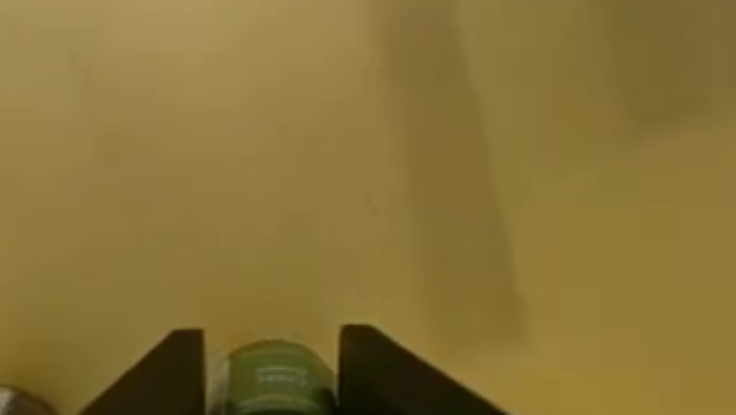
[request] Depth check: which is nearer the camera, the surface at (172, 376) or the surface at (11, 413)?
[reply] surface at (172, 376)
[request] How far away from the viewer does the surface at (601, 240) sit in centimetres? Just the number.
[reply] 13.1
[request] I want to know how far the surface at (732, 235) is from the surface at (11, 413). (in centimetres) Just the number.
[reply] 11.1
[request] Camera distance of the surface at (561, 383) in centimetres? Just the number.
[reply] 13.6
[request] How far apart are the surface at (172, 376) and the surface at (1, 308) in real space, point to point in centimetres? Just the number.
[reply] 4.7
[request] Tell me the distance from the viewpoint to the surface at (732, 235). (in centimetres) Just the number.
[reply] 13.4
[request] Tell me the distance between the camera and the surface at (536, 381). (in centimetres) Just the number.
[reply] 13.5
[request] What is the distance between the camera and the surface at (1, 308) in centimetres? Just the number.
[reply] 11.8
